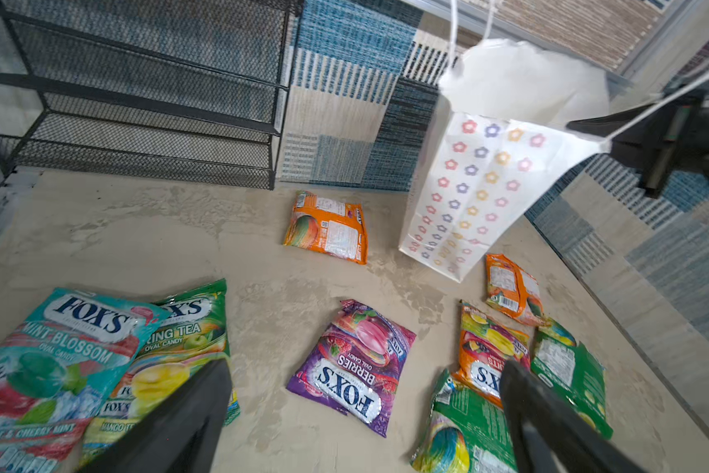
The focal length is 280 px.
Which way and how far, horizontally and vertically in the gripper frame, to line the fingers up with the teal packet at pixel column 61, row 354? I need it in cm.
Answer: 29.4 centimeters left; 15.0 centimeters down
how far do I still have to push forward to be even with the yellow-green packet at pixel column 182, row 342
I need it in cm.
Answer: 17.0 centimeters
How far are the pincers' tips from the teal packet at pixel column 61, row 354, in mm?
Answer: 355 millimeters
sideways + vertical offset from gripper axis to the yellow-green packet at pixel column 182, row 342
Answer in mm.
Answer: 206 millimeters left; 180 millimeters down
